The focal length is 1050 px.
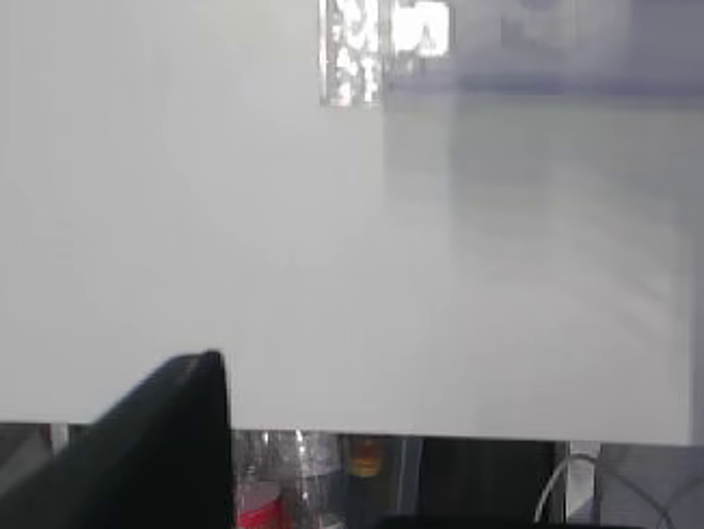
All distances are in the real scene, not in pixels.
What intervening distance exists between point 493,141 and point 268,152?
0.057m

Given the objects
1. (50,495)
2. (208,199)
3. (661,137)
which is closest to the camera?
(50,495)

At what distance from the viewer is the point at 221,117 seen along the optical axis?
0.269 metres

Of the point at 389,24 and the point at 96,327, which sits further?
the point at 96,327

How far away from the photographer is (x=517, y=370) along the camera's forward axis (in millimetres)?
280

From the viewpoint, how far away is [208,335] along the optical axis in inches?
11.40

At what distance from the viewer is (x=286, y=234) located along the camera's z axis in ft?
0.909

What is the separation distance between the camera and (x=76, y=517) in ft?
0.288

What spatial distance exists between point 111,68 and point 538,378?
0.444 feet

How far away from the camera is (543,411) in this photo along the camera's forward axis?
11.18 inches

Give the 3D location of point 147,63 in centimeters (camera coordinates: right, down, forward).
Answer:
(-5.1, -5.0, 26.7)

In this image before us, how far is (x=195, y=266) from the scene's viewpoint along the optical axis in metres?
0.284

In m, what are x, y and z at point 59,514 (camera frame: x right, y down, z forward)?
(-0.022, 0.019, 0.088)

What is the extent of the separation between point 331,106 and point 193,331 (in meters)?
0.072

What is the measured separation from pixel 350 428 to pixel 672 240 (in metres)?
0.100

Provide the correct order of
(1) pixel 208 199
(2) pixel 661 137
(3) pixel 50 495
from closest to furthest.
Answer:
(3) pixel 50 495 < (2) pixel 661 137 < (1) pixel 208 199

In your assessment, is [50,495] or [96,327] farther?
[96,327]

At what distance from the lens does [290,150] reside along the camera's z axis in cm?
26.9

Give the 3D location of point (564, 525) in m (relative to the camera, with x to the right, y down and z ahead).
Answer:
(0.061, 0.074, 0.306)

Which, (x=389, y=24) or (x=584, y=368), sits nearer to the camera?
(x=389, y=24)

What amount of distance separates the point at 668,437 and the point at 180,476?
204 mm

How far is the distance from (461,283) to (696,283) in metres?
0.060

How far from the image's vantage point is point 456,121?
26.1cm
